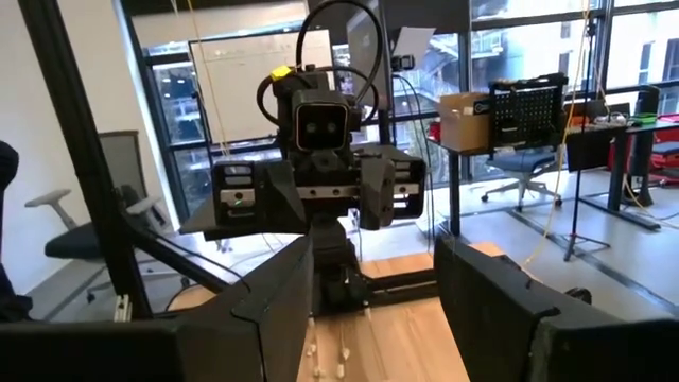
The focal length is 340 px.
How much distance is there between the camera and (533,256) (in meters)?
2.40

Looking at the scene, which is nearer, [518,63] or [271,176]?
[271,176]

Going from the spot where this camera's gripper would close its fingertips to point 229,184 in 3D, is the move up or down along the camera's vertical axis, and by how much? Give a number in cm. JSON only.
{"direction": "up", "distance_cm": 2.4}

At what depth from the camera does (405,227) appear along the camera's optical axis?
3.07 metres

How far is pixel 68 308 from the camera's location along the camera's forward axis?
235.5 cm

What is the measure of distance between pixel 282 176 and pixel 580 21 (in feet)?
14.54

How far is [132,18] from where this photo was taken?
292.0cm

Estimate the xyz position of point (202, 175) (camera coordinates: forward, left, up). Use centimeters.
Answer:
(348.8, 146.5, 15.3)

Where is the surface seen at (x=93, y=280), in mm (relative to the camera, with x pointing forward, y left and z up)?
(2708, 2011, -719)

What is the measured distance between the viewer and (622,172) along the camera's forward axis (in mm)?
2856

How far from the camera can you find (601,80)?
379.8cm

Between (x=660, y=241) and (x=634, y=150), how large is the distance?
3.052 ft

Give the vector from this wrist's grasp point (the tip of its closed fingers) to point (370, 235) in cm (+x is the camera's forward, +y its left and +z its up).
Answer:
(289.1, -20.6, -36.9)

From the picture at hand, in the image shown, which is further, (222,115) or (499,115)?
(222,115)

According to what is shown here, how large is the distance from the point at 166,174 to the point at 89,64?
109.9 cm

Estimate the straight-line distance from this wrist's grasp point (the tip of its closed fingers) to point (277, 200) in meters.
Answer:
0.16

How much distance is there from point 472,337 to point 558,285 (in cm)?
240.9

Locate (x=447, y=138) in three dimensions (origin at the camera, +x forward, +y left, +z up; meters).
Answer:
(2.466, -0.727, 0.374)

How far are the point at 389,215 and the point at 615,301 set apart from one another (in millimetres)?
2223

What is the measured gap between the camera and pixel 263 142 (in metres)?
3.14

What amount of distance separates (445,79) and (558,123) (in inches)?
58.27

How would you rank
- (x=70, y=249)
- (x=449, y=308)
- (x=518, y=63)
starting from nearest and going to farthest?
(x=449, y=308), (x=70, y=249), (x=518, y=63)

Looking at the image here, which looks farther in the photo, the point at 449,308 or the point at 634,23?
the point at 634,23

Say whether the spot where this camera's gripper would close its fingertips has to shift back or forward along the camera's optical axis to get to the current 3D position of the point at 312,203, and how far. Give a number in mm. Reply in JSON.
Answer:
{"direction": "forward", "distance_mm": 196}

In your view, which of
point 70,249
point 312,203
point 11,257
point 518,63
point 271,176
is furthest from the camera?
point 518,63

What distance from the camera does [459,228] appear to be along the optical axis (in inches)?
111.83

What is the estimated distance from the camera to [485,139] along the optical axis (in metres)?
2.27
